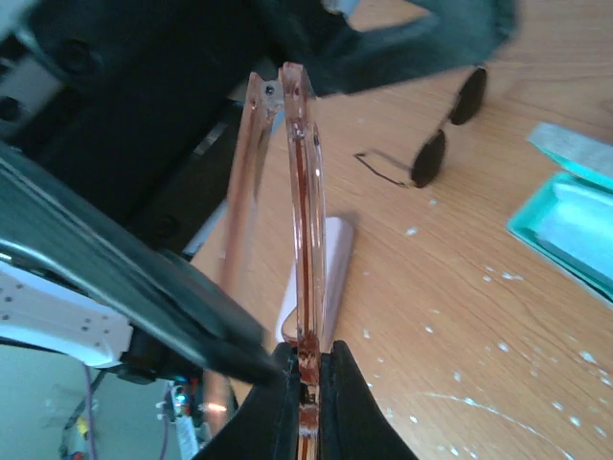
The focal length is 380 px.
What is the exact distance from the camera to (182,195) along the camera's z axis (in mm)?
115

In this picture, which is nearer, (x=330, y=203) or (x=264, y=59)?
(x=264, y=59)

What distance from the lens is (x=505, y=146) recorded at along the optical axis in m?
0.368

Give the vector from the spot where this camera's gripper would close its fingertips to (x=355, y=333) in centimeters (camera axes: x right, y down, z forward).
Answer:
(5.3, 8.3, 31.8)

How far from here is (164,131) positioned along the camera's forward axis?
0.355 feet

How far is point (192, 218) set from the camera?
120 millimetres

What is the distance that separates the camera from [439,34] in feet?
0.242

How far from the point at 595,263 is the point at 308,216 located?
27.7cm

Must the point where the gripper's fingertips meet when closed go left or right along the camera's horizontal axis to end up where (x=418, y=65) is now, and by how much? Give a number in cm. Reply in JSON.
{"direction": "right", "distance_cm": 2.4}

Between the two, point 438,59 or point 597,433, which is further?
point 597,433

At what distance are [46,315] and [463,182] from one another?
0.479m

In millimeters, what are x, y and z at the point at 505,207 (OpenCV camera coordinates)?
(184, -19, 345)

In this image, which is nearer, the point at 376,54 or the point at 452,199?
the point at 376,54

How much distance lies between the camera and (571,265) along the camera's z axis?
0.930 feet

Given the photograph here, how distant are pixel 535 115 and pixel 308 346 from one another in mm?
374

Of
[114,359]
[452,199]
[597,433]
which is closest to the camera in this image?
[597,433]

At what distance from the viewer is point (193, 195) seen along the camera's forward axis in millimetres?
117

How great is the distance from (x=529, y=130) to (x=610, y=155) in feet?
0.481

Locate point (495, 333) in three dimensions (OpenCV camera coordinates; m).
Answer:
(0.157, 0.087, 0.309)

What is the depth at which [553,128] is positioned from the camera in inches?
9.99

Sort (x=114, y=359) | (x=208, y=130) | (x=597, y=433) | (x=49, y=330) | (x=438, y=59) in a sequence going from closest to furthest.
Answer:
(x=438, y=59) → (x=208, y=130) → (x=597, y=433) → (x=49, y=330) → (x=114, y=359)

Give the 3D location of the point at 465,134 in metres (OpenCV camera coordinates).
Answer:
(0.175, -0.102, 0.408)

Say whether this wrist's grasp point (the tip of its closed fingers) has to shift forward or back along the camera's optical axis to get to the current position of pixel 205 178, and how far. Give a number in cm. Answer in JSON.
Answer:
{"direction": "forward", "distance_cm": 2.2}

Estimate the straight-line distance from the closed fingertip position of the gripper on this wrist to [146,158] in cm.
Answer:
7.2

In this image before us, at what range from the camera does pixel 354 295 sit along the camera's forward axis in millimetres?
436

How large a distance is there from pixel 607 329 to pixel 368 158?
0.328m

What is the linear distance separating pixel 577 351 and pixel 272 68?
28.6cm
